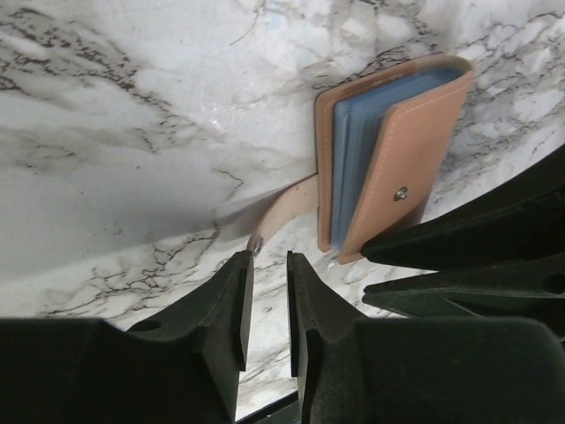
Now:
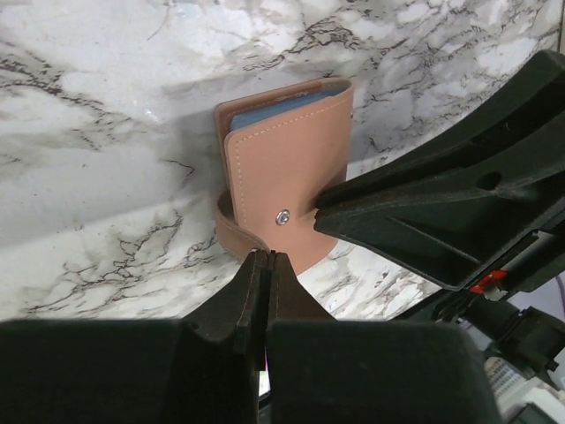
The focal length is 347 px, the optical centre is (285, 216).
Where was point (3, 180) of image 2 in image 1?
[52, 174]
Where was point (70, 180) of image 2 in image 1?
[120, 181]
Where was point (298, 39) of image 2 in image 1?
[368, 64]
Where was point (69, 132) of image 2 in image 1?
[131, 130]
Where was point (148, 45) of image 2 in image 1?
[229, 51]
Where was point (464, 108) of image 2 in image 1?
[492, 149]
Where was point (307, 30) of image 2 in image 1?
[377, 56]
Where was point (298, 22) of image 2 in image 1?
[372, 47]
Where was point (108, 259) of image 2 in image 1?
[138, 266]
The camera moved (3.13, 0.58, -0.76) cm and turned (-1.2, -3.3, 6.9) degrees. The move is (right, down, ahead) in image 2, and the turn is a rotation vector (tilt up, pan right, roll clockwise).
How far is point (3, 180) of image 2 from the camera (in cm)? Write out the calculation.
Same point in image 1: (52, 174)
Lens distortion: small
Corrected for the turn = (52, 174) rotated by (1.2, 3.3, -6.9) degrees = (76, 194)
Disparity in x = 76 − 3 = 73 px
Pixels from centre = 76 − 285 = -209 px
Depth = (focal length × move right − pixels from centre × move ahead) / disparity = (347 × 3.13 − (-209) × (-0.76)) / 73 = (1086.11 − 158.84) / 73 = 927.27 / 73 = 12.7 cm
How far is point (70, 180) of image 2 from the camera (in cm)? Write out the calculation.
Same point in image 1: (120, 181)
Lens distortion: small
Corrected for the turn = (120, 181) rotated by (1.2, 3.3, -6.9) degrees = (140, 193)
Disparity in x = 140 − 70 = 70 px
Pixels from centre = 140 − 285 = -145 px
Depth = (focal length × move right − pixels from centre × move ahead) / disparity = (347 × 3.13 − (-145) × (-0.76)) / 70 = (1086.11 − 110.2) / 70 = 975.91 / 70 = 13.9 cm
